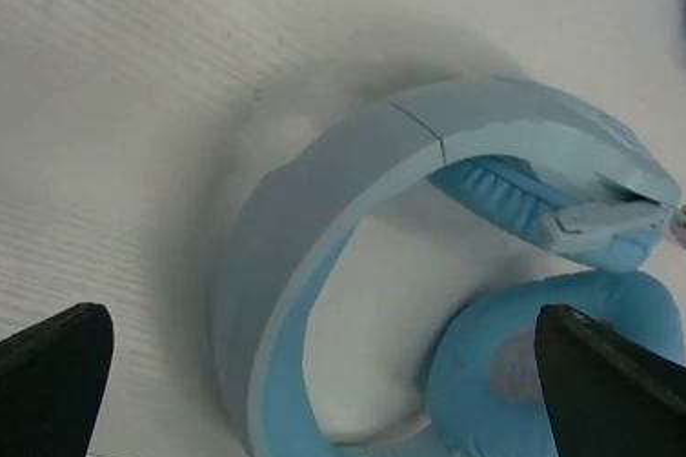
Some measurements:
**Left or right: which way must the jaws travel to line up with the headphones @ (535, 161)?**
right

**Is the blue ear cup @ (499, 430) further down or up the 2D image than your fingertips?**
down

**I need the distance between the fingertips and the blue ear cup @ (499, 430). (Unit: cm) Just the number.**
17.7

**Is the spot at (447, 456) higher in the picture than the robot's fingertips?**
no

